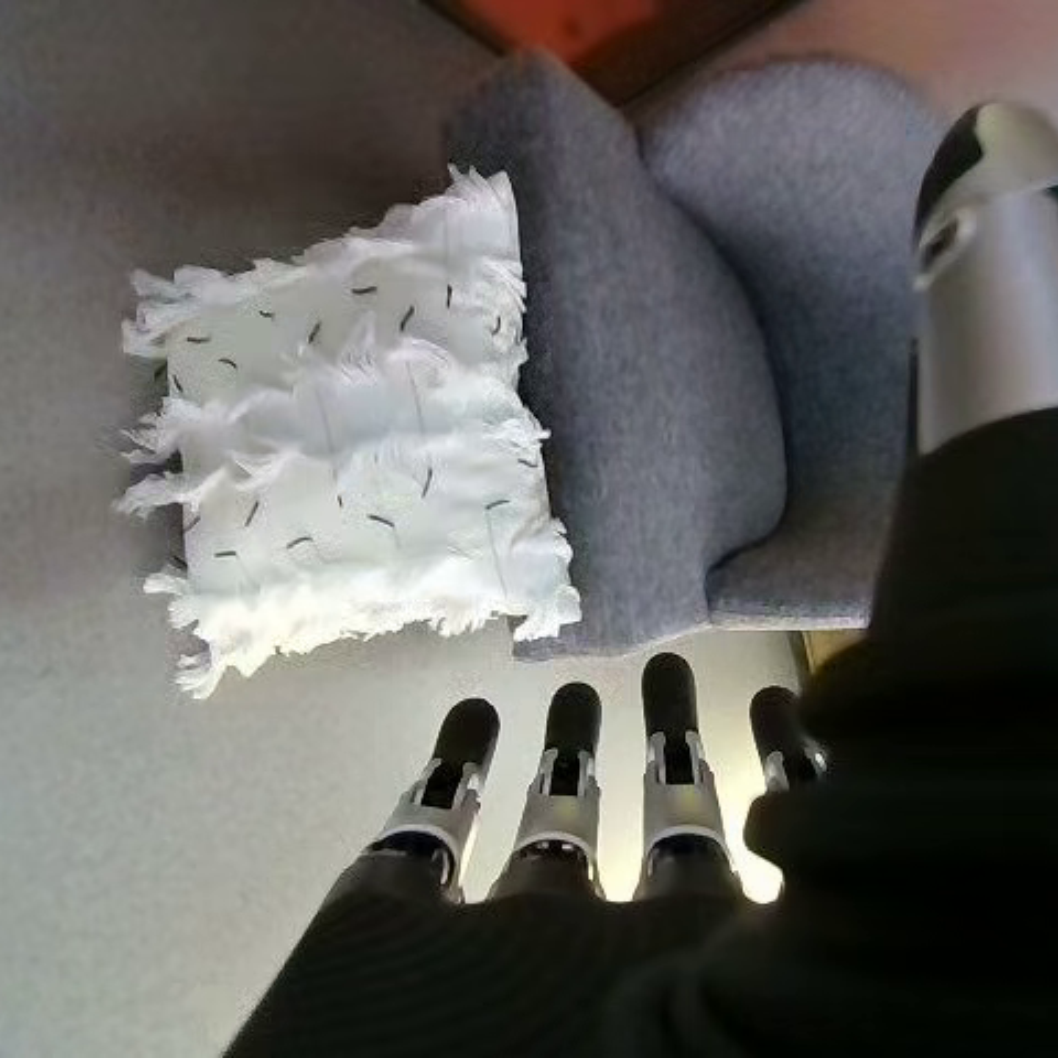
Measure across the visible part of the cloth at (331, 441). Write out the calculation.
True size ~ 32.1 cm
Endpoints: (299, 258), (365, 633)
Apparent size = sqrt((365 - 299)**2 + (633 - 258)**2) = 381 px
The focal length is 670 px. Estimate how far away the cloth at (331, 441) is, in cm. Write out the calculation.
Depth = focal length * true size / apparent size = 670 * 32.1 / 381 = 56.4 cm
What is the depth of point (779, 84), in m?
0.746
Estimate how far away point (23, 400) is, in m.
0.571
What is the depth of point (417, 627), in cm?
84.1
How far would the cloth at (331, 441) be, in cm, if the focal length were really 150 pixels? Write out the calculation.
Depth = focal length * true size / apparent size = 150 * 32.1 / 381 = 12.6 cm
